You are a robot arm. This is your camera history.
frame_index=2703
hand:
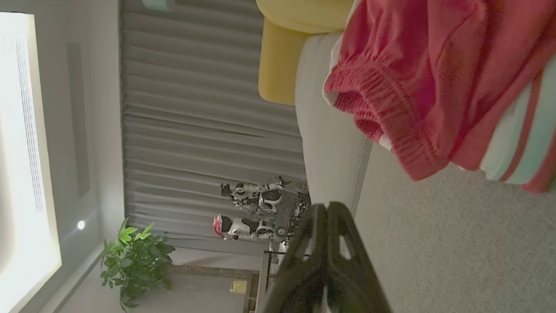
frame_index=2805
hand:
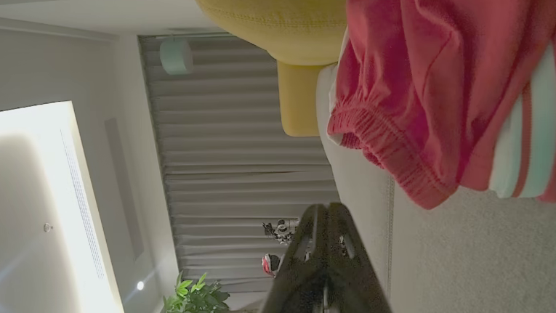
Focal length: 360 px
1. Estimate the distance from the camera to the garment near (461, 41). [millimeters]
149 mm.
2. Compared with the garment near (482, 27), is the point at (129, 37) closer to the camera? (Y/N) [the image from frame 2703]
N.
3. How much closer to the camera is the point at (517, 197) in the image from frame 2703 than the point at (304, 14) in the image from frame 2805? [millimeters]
385 mm.
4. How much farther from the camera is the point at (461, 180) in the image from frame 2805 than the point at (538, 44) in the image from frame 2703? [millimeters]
26 mm.
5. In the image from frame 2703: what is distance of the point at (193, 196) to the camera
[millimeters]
4305 mm.
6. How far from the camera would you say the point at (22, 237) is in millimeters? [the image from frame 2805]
2581 mm.
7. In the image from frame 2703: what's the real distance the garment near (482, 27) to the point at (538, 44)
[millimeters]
24 mm.
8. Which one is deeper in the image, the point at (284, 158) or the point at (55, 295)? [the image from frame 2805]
The point at (284, 158).
